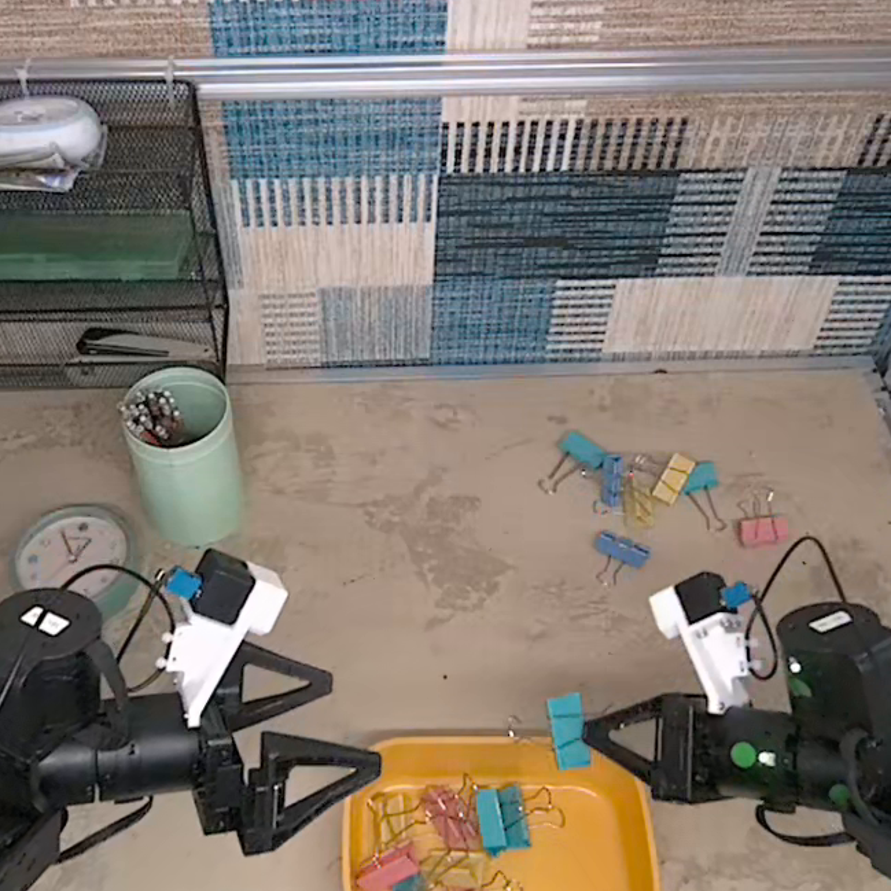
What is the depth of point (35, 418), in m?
1.195
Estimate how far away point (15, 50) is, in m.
0.942
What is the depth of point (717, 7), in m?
0.930
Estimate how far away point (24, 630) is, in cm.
52.6
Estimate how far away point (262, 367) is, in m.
1.264
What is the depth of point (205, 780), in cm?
56.2
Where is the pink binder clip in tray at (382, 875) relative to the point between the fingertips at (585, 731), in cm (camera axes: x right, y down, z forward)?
-14.4, 14.1, 9.7
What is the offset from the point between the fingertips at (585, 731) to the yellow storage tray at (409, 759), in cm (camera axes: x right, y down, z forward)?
-11.8, 6.9, 17.6
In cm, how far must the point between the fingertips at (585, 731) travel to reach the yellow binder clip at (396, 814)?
21.3
